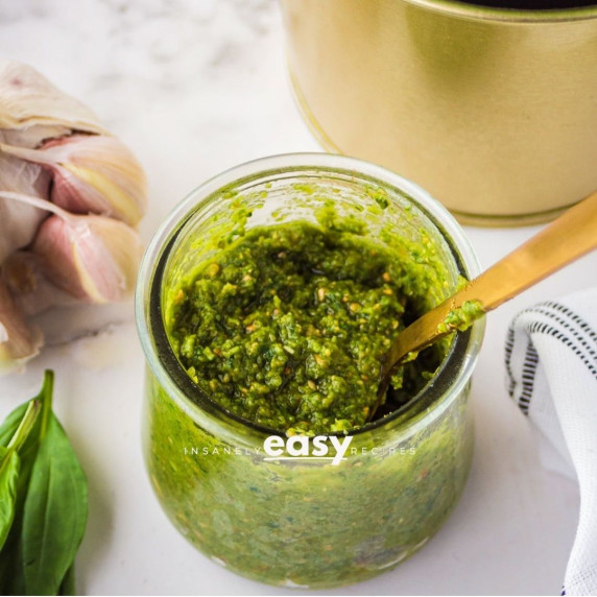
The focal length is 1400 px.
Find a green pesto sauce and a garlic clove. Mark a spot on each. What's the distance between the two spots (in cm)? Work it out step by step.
Green pesto sauce: pixel (301, 325), depth: about 29.3 cm
Garlic clove: pixel (89, 256), depth: about 33.1 cm
Offset across the image: about 5.2 cm
Depth offset = 33.1 - 29.3 = 3.8 cm
Straight-line distance = sqrt(offset across the image^2 + depth offset^2) = sqrt(5.2^2 + 3.8^2) = 6.4 cm
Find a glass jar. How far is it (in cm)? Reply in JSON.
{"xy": [233, 451], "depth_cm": 26.9}
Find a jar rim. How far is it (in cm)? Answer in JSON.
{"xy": [294, 165], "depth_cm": 29.6}
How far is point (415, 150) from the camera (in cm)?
33.8
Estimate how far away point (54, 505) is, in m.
0.314
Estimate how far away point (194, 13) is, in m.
0.394
